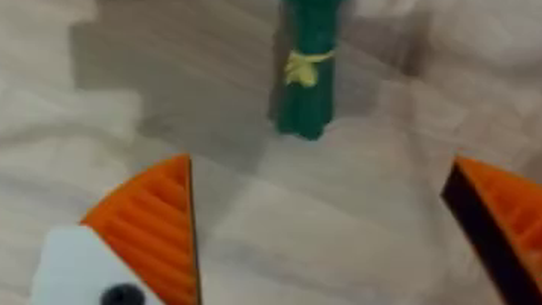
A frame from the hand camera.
The surface at [154, 103] is at a depth of 28.8 cm.
The z-distance from the camera to the surface at [472, 97] is 33.9 cm.
The surface at [149, 72] and the surface at [29, 266] differ in depth, and the closer of them is the surface at [149, 72].
The surface at [248, 64] lies at roughly 29.2 cm from the camera.
Along the camera's viewing axis, the surface at [495, 31] is 32.0 cm out.
